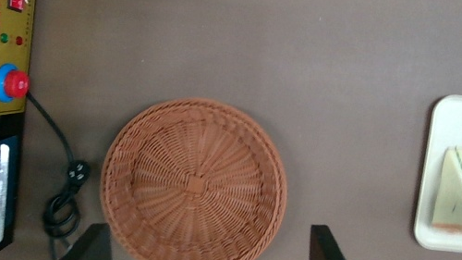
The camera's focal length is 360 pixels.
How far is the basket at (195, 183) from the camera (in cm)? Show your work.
Physical size ≈ 28.8 cm
Edge pixels: (102, 189), (285, 189)
Size in pixels = 285 - 102 = 183 px
Depth = focal length · physical size / size in pixels = 360 · 28.8 / 183 = 56.7 cm
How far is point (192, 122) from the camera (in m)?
0.59
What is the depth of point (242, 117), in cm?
54.5
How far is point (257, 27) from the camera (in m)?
0.59
